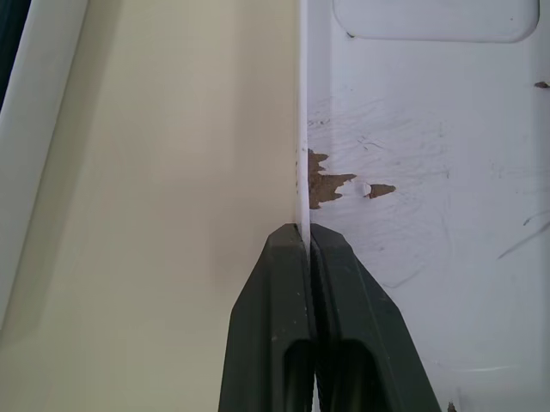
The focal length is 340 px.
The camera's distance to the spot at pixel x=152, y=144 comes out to 0.11 m.
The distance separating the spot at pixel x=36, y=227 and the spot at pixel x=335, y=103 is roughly 0.11 m.
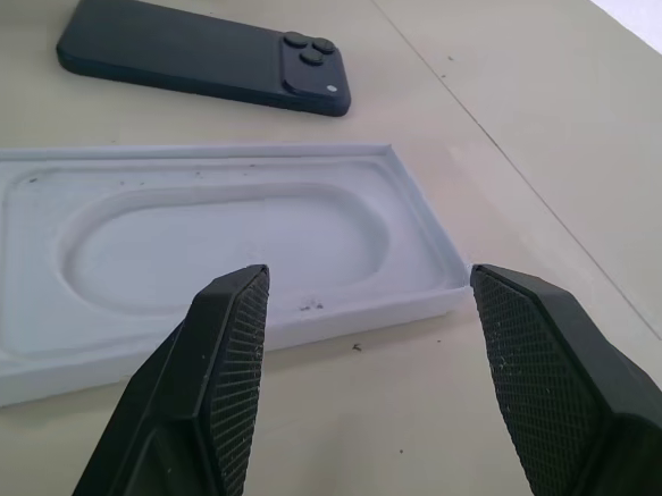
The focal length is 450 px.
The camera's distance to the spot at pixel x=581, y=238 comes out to 0.26 m.
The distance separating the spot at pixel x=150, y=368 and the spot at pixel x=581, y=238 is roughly 0.26 m.
